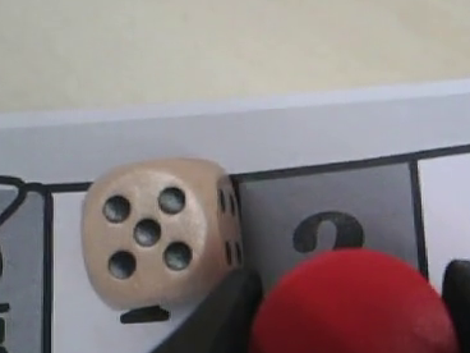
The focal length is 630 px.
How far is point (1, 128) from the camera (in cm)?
16.6
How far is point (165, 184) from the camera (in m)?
0.132
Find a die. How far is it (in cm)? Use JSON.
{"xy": [162, 242], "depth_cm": 12.9}
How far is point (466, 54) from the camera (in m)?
0.165
